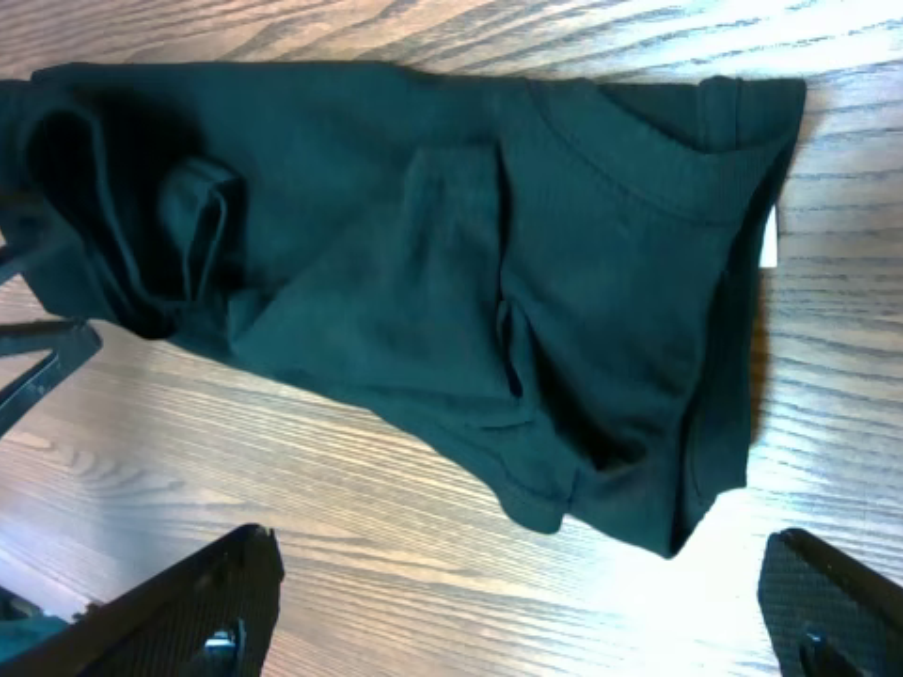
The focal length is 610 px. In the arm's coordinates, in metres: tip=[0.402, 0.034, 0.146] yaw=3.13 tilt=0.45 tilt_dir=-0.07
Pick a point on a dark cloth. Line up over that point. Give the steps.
Dark cloth: pixel (452, 247)
Spot straight below the gripper: (693, 300)
Gap right in the picture ≈ -0.091 m
Gap up in the picture ≈ 0.008 m
Picture right, in the arm's axes = (cos(yaw), sin(yaw)) = (cos(3.13), sin(3.13)) = (-1.000, 0.012)
Picture up, in the arm's axes = (-sin(yaw), cos(yaw)) = (-0.012, -1.000)
Move = gap right × picture right + gap up × picture up = -0.091 × (-1.000, 0.012) + 0.008 × (-0.012, -1.000) = (0.091, -0.009) m
Goal = tip + move = (0.402, 0.034) + (0.091, -0.009) = (0.493, 0.025) m
Distance to move = √(0.091² + (-0.009)²) = 0.091 m
Lined up to begin with (within 0.02 m)? 0.091 ≥ 0.02, so no
